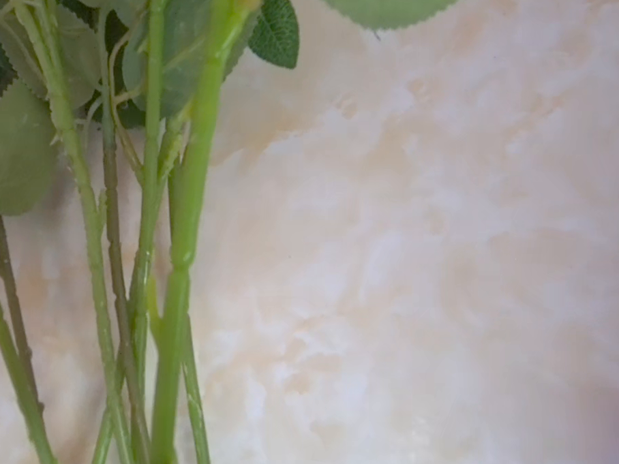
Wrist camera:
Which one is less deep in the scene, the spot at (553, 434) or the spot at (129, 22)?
spot at (129, 22)
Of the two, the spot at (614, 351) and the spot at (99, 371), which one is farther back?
spot at (614, 351)
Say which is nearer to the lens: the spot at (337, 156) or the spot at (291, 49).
spot at (291, 49)
